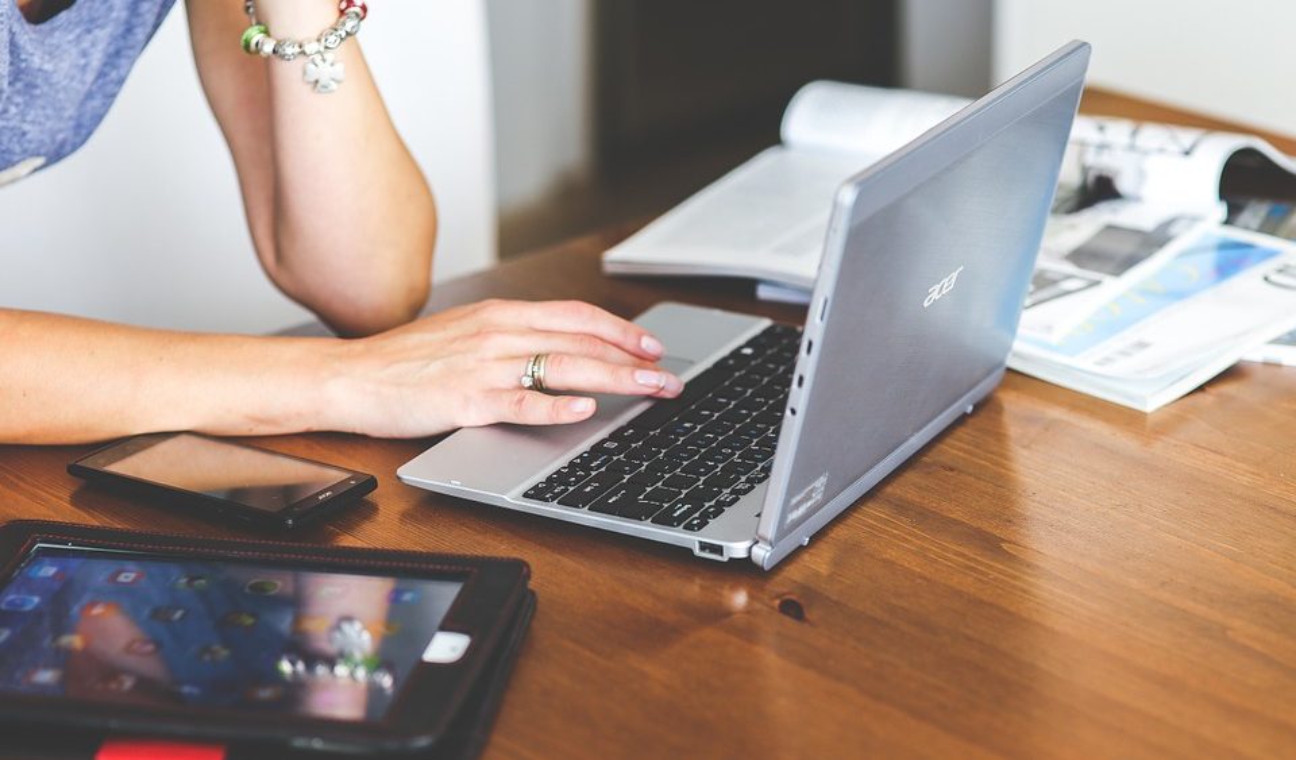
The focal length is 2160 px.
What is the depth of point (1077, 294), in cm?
116.5
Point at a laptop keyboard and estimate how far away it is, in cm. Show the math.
Position in the image: (687, 443)
Endpoints: (571, 508), (795, 362)
Apparent size = √((795 - 571)² + (508 - 362)²) = 267 px
Actual size ≈ 12.1 cm
Depth = focal length · actual size / apparent size = 2160 · 12.1 / 267 = 97.9 cm
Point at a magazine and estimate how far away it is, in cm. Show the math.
Position in the image: (782, 188)
Endpoints: (609, 272), (963, 99)
Apparent size = √((963 - 609)² + (272 - 99)²) = 394 px
Actual size ≈ 23.9 cm
Depth = focal length · actual size / apparent size = 2160 · 23.9 / 394 = 131.0 cm
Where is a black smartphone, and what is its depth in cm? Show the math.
Position in the image: (224, 479)
Endpoints: (68, 466), (370, 490)
Apparent size = √((370 - 68)² + (490 - 466)²) = 303 px
Actual size ≈ 13.7 cm
Depth = focal length · actual size / apparent size = 2160 · 13.7 / 303 = 97.7 cm
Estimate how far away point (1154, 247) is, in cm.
123.0
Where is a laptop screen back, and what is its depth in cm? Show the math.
Position in the image: (921, 288)
Endpoints: (779, 539), (1075, 45)
Apparent size = √((1075 - 779)² + (539 - 45)²) = 576 px
Actual size ≈ 24.6 cm
Depth = focal length · actual size / apparent size = 2160 · 24.6 / 576 = 92.2 cm
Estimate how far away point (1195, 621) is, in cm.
87.5
